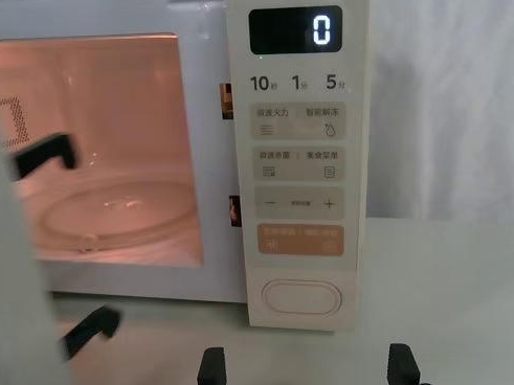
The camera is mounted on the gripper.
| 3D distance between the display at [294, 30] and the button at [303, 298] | 17.6 cm |
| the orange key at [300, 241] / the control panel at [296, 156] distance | 5.8 cm |
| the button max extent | 5.8 cm |
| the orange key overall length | 5.8 cm |
